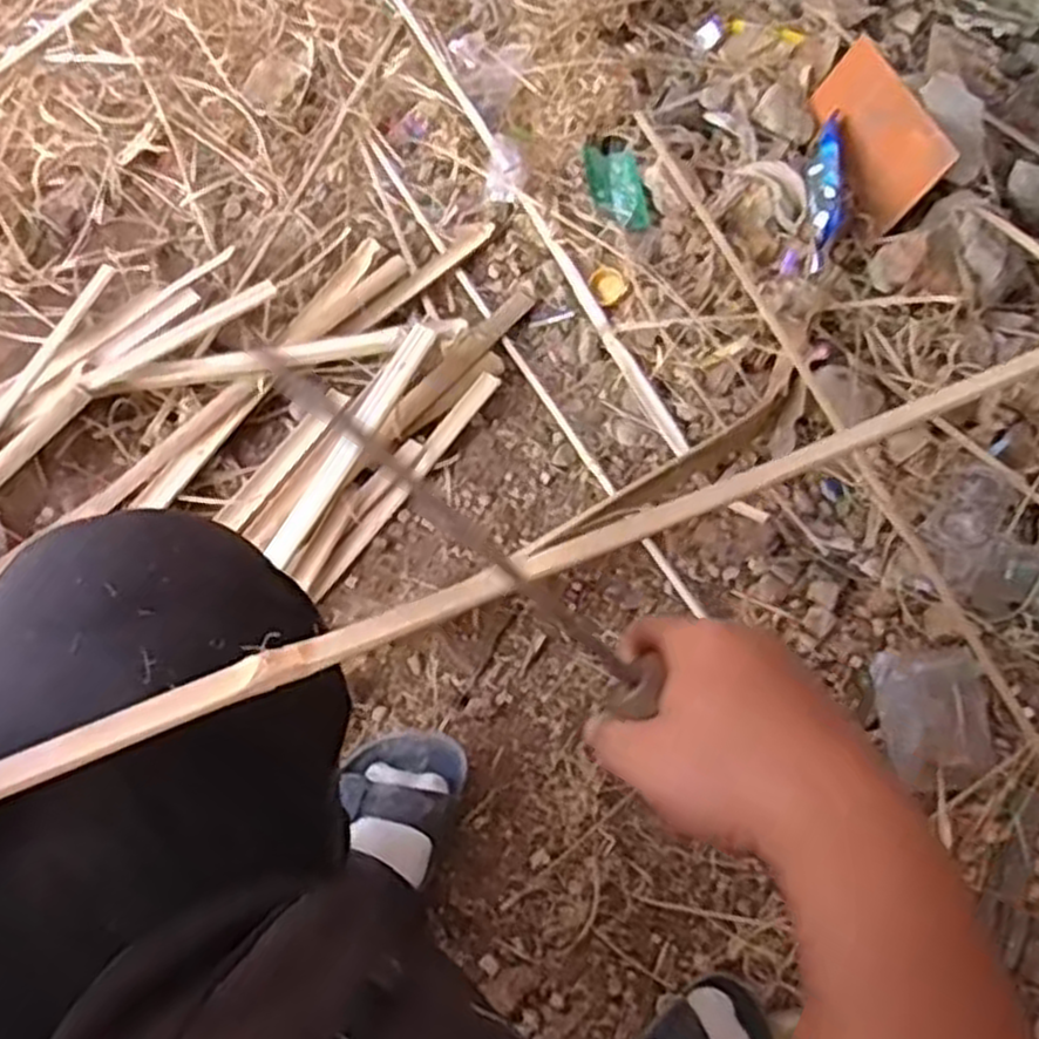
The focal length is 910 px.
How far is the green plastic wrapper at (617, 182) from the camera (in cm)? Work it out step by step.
Edge pixels: (599, 146), (627, 230)
True size ≈ 9.7 cm
Size in the image = √((627 - 599)² + (230 - 146)²) = 89 px
Depth = focal length · true size / size in the image = 910 · 9.7 / 89 = 99.2 cm
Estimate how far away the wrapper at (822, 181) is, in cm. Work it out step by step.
Edge pixels: (830, 115), (830, 249)
True size ≈ 14.1 cm
Size in the image = 249 - 115 = 134 px
Depth = focal length · true size / size in the image = 910 · 14.1 / 134 = 95.8 cm
